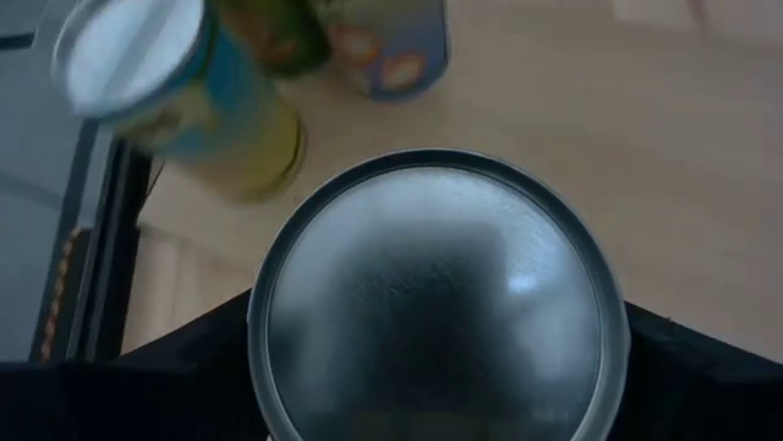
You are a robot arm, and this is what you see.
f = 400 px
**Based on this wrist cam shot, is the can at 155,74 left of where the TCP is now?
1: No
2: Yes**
2

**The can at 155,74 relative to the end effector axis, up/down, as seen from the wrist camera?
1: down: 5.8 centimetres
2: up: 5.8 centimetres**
2

